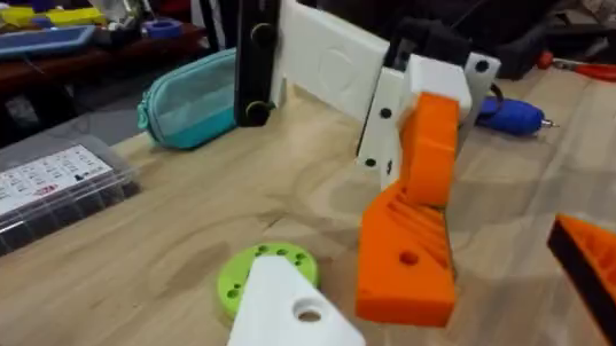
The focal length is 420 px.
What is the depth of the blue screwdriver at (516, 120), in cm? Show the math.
Real size ≈ 4.8 cm
Edge pixels: (513, 135), (522, 101)
Size in pixels = √((522 - 513)² + (135 - 101)²) = 35 px
Depth = focal length · real size / size in pixels = 420 · 4.8 / 35 = 57.6 cm
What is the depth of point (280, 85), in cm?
33.5
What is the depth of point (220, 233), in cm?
44.8
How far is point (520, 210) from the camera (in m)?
0.475
